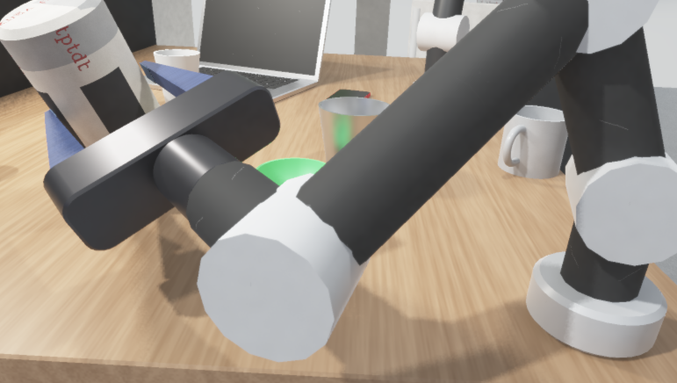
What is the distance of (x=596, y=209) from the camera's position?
0.975ft

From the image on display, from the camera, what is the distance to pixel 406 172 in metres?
0.24

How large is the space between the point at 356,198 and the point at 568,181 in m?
0.19

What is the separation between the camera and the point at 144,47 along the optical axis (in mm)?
1464

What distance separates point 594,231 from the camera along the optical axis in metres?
0.30

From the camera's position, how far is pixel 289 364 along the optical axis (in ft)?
1.03

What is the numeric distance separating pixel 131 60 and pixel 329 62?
3.233 ft

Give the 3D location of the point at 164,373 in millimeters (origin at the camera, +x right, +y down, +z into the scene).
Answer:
(-112, 117, 312)

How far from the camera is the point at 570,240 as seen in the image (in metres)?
0.34

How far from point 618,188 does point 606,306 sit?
88 mm

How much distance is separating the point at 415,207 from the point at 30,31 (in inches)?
12.62

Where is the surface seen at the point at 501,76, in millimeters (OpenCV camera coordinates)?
(84, -59, 247)

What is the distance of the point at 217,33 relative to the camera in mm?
1165

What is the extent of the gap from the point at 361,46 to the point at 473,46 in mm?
1961

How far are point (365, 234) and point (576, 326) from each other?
0.616ft

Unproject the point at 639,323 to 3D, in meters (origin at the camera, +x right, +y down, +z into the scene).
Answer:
(0.197, 0.086, 0.314)

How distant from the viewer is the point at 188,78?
15.75 inches

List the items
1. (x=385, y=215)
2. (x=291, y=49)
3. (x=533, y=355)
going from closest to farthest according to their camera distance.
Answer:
(x=385, y=215)
(x=533, y=355)
(x=291, y=49)

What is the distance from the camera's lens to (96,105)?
0.41m

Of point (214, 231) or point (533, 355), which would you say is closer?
point (214, 231)

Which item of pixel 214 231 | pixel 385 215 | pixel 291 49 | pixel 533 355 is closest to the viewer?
pixel 385 215

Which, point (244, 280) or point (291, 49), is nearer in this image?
point (244, 280)
